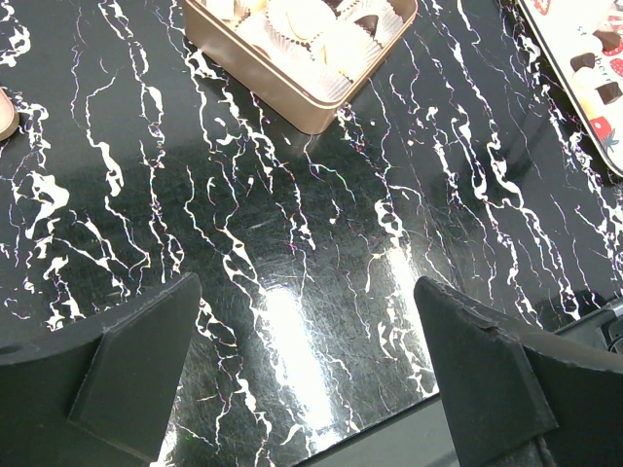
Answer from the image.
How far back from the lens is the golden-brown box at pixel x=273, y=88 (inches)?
14.3
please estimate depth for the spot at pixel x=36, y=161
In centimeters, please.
32.6
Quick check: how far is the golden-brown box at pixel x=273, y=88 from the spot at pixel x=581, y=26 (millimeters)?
496
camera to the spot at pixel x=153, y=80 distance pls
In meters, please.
0.368
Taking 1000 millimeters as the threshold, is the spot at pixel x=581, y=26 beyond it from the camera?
no
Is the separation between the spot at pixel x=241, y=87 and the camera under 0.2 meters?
no
